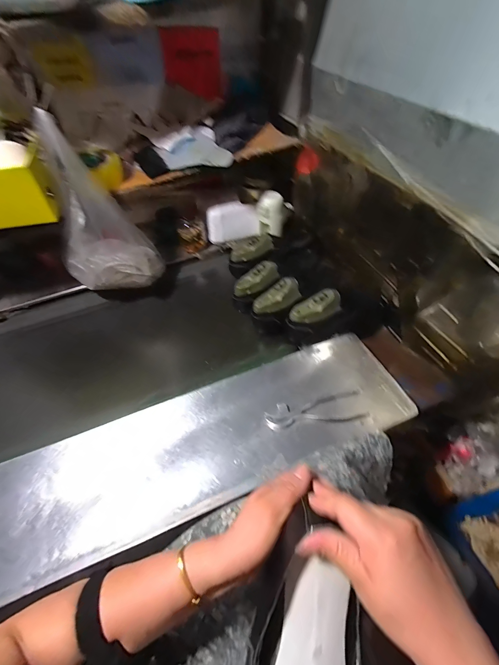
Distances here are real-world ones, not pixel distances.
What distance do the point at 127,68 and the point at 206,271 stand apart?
54.9 cm

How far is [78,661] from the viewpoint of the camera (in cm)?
27.0

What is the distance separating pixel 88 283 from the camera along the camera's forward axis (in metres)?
0.820

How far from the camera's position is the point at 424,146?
1.772 feet

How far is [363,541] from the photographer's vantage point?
244mm

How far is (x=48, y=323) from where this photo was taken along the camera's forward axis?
0.830 metres

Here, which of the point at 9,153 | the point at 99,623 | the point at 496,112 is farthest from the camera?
the point at 9,153

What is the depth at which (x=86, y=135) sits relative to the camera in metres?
0.801

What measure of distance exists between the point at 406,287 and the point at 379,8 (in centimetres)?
58.1

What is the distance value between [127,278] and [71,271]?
0.584 ft

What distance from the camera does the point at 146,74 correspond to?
0.817 m

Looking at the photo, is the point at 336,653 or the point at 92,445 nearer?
the point at 336,653

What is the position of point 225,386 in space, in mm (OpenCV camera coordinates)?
(-50, 114, 651)

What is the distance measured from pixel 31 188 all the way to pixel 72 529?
2.293ft

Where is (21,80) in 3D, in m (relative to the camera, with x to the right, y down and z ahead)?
(-0.397, -0.440, 0.540)

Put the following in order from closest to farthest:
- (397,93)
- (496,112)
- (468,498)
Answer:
(496,112) → (397,93) → (468,498)

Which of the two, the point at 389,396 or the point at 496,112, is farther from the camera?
the point at 389,396

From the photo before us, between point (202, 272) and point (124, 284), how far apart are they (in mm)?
269

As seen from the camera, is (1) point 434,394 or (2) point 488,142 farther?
(1) point 434,394

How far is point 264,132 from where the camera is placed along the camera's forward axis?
86.9 cm

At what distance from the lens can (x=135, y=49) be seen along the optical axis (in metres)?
0.767

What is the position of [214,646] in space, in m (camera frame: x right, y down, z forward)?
(-0.039, 0.354, 0.349)

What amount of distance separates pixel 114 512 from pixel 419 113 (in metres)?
0.844
